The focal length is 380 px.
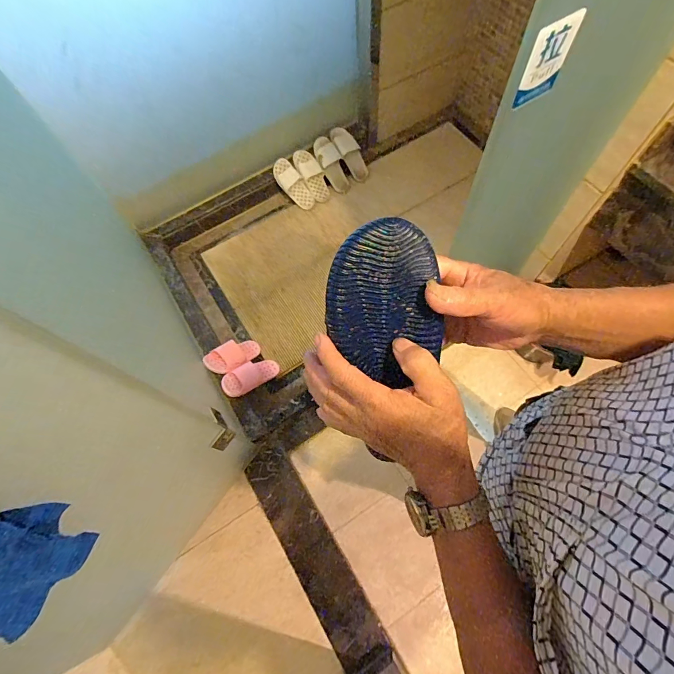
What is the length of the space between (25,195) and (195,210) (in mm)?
596

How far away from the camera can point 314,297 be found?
1.629 m

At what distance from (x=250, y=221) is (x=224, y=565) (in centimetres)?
141.2

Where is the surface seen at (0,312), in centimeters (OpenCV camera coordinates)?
(-116.7, -8.4, 130.9)

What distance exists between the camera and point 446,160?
1824 millimetres

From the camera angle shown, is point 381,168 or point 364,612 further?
point 381,168

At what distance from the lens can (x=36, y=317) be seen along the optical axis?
1.358 meters

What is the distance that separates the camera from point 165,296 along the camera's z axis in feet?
5.317

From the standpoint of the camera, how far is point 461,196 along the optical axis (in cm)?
176.2

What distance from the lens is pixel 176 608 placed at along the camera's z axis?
1396mm

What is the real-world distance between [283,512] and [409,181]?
5.059ft

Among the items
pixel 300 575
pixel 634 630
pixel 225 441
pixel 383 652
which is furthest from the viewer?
pixel 300 575

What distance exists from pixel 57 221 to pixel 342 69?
1312mm

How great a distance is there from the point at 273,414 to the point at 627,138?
1313 mm

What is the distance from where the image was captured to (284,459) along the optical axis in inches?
54.78

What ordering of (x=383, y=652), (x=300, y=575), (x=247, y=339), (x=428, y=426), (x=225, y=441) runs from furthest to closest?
(x=247, y=339) → (x=300, y=575) → (x=383, y=652) → (x=225, y=441) → (x=428, y=426)

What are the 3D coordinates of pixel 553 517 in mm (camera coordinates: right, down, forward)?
(161, 135, 282)

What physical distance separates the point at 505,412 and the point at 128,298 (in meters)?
1.551

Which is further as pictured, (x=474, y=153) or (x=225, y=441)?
(x=474, y=153)

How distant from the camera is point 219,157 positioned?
1669 mm

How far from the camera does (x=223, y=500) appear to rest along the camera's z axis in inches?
55.72

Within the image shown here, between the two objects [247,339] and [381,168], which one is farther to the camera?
[381,168]

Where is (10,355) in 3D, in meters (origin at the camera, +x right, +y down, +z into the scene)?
(-1.107, 0.063, 1.279)
